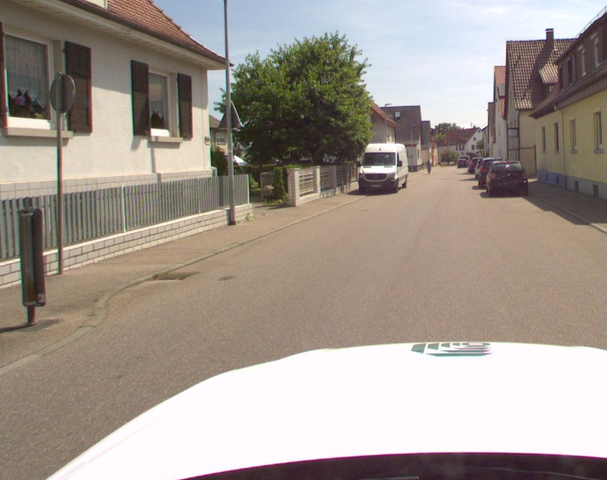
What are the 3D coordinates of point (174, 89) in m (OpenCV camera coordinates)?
(-3.17, -3.90, 13.60)

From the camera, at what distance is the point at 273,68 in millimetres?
25545

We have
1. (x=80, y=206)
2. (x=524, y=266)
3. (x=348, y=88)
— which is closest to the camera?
(x=524, y=266)

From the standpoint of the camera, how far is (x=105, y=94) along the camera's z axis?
11.3m

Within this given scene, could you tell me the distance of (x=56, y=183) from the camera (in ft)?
33.6

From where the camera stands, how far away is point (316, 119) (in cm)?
2269

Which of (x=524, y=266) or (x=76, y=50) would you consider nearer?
(x=524, y=266)

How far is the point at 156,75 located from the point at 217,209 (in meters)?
3.63

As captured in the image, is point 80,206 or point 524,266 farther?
point 80,206

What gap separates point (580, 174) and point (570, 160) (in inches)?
67.9

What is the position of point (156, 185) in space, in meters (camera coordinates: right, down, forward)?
(-2.84, -1.19, 11.30)

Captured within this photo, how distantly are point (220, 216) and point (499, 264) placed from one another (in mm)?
8512

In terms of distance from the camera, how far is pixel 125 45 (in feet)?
38.8

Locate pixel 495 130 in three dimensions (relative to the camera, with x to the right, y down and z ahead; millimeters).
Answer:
(23760, -13061, 55858)

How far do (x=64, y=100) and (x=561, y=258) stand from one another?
7943 mm

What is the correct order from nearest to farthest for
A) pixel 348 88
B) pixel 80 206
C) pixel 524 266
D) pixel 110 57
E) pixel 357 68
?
1. pixel 524 266
2. pixel 80 206
3. pixel 110 57
4. pixel 348 88
5. pixel 357 68

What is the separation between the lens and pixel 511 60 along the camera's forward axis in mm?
34489

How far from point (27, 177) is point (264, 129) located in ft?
49.9

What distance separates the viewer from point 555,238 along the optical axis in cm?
824

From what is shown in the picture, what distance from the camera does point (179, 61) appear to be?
13.7 m

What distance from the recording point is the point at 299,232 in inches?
476

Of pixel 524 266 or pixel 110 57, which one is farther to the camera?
pixel 110 57

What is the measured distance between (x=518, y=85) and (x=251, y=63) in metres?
21.0
